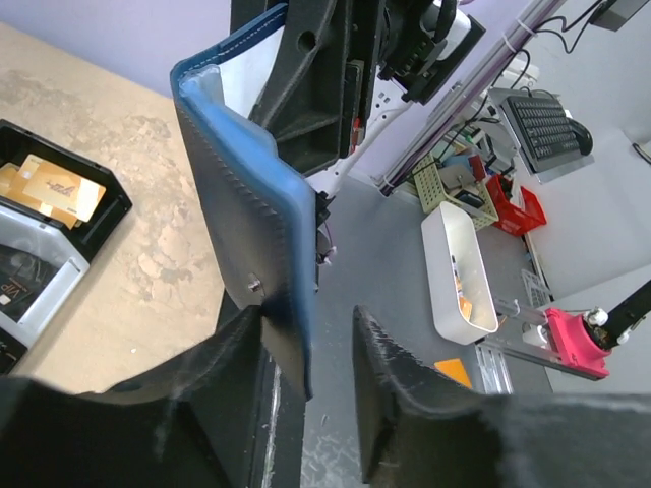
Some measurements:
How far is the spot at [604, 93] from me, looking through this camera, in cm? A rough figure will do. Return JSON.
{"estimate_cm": 246}
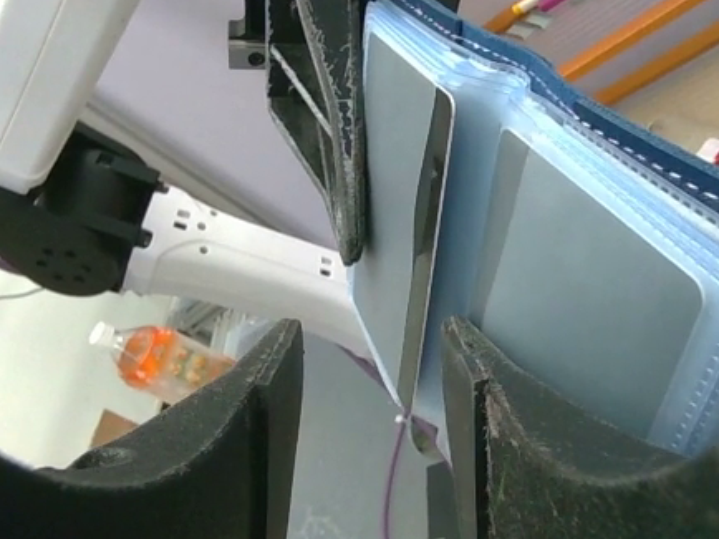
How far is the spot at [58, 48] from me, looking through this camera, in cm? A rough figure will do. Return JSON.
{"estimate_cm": 31}
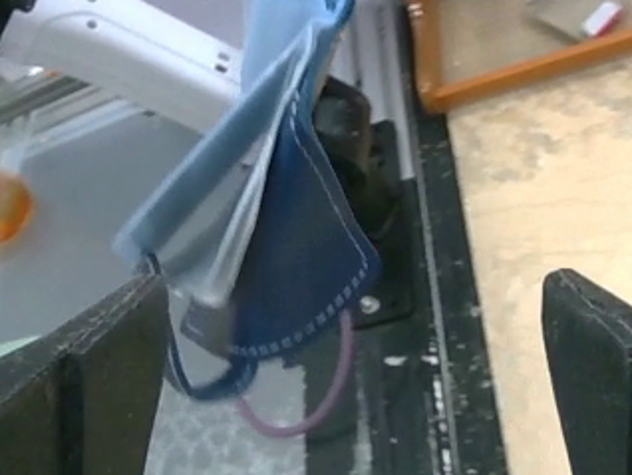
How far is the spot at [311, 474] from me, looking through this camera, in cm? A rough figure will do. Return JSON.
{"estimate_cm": 58}
